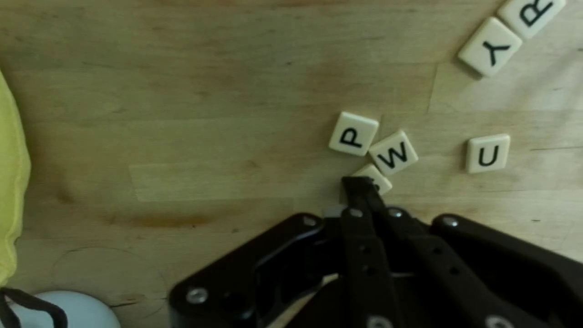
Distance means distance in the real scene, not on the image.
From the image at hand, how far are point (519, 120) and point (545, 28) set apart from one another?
4.2 cm

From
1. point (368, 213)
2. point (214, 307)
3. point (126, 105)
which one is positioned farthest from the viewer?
point (126, 105)

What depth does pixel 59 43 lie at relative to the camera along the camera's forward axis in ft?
0.44

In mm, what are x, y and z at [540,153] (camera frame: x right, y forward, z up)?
(126, 171, 6)

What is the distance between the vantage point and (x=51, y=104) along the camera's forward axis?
0.15 meters

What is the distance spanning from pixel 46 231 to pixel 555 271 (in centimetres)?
22.8

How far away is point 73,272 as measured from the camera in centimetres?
20.1

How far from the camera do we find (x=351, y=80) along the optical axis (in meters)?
0.15

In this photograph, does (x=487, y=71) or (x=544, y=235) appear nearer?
(x=487, y=71)

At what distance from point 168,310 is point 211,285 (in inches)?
0.52

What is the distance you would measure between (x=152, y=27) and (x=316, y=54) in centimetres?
6.7

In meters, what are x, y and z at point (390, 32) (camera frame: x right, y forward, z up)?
(0.040, 0.138, 0.055)

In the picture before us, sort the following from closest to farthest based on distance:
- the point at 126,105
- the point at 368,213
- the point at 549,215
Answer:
the point at 368,213, the point at 126,105, the point at 549,215

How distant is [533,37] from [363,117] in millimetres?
77

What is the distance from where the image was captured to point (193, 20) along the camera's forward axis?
0.434 ft

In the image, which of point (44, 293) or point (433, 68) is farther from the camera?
point (44, 293)

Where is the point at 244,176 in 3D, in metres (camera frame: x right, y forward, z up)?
(-0.025, 0.171, -0.006)

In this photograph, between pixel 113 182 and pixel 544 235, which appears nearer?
pixel 113 182

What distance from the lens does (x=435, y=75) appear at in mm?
148

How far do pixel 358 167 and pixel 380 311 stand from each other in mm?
105

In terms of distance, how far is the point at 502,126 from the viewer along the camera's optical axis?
162 millimetres

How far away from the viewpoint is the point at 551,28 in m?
0.14

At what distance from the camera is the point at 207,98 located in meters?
0.15
